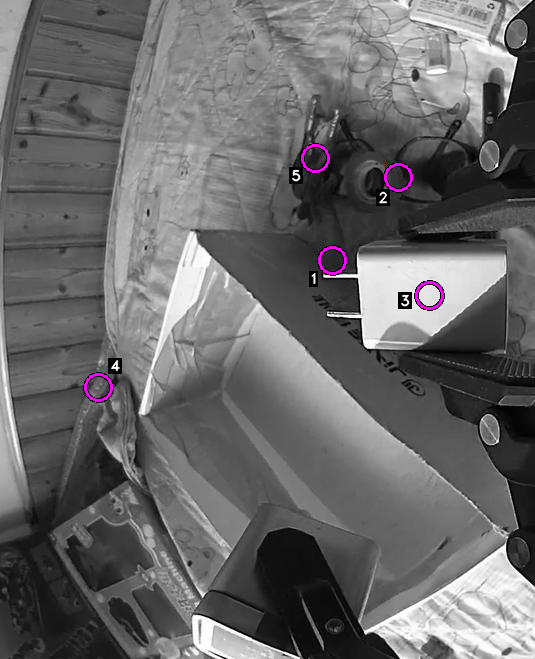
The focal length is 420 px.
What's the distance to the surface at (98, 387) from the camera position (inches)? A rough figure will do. 30
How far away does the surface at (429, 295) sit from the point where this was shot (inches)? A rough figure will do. 4
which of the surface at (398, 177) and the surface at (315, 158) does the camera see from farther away surface at (315, 158)
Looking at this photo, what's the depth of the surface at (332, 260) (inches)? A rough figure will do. 15
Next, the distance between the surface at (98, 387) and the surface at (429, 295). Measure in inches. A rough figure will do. 30
